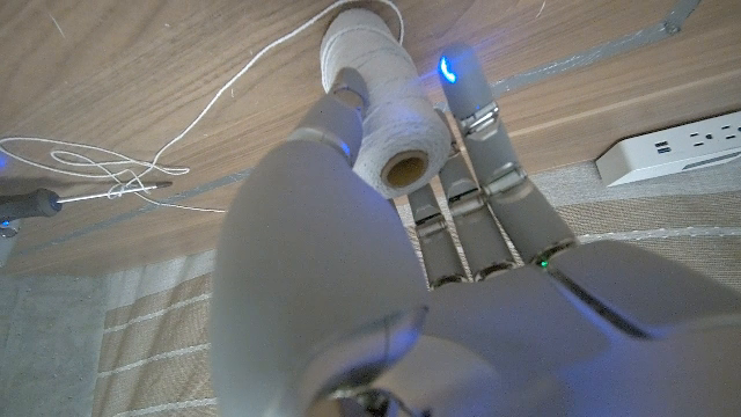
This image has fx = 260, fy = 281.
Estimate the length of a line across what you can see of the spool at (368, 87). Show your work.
Actual size ~ 10.5 cm
Edges: (334, 22), (420, 187)
Size in the image = sqrt((420 - 334)**2 + (187 - 22)**2) = 186 px
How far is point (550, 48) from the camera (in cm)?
19.8
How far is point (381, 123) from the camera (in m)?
0.114
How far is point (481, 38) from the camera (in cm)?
18.3
